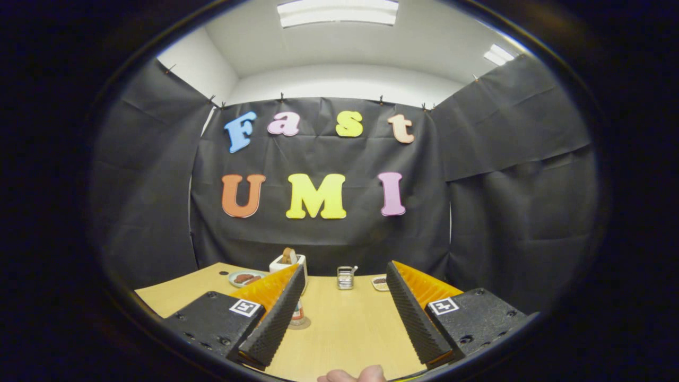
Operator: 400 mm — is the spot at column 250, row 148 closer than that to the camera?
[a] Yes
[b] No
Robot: [b]
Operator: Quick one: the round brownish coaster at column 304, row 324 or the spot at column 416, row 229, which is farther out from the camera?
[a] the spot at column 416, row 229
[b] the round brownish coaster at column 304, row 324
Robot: [a]
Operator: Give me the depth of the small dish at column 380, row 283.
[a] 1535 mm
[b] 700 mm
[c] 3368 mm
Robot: [b]
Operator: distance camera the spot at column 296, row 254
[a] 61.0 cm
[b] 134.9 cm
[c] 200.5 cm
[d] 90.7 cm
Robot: [d]
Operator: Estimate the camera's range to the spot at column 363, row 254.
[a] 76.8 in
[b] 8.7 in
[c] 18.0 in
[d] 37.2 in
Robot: [d]
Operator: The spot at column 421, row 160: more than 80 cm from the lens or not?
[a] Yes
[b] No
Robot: [a]
